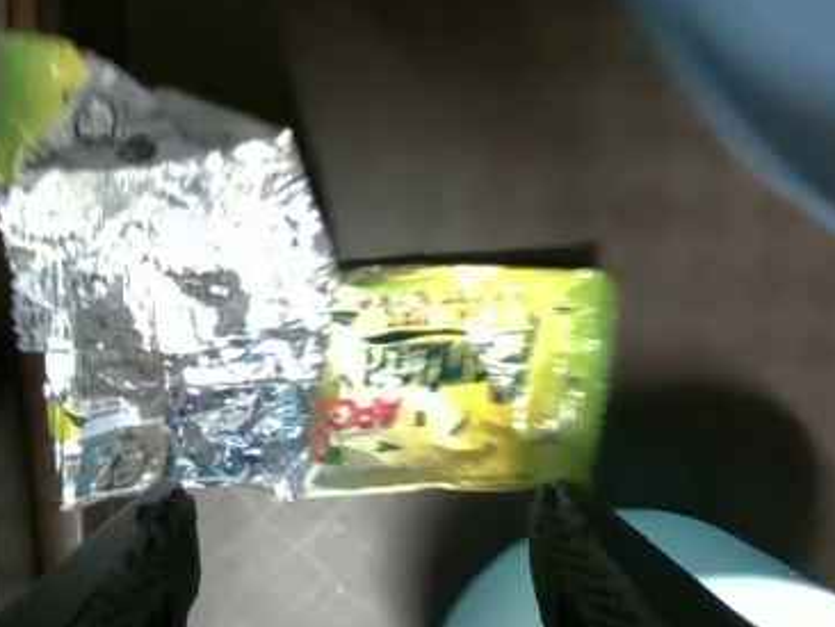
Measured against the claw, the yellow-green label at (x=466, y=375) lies right.
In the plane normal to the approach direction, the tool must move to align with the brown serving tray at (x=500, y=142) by 3.3 cm right and 2.1 cm up.
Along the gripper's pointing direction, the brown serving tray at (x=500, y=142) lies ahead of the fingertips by 9.4 cm.
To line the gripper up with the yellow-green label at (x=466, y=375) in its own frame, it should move 2.6 cm right and 2.9 cm down.
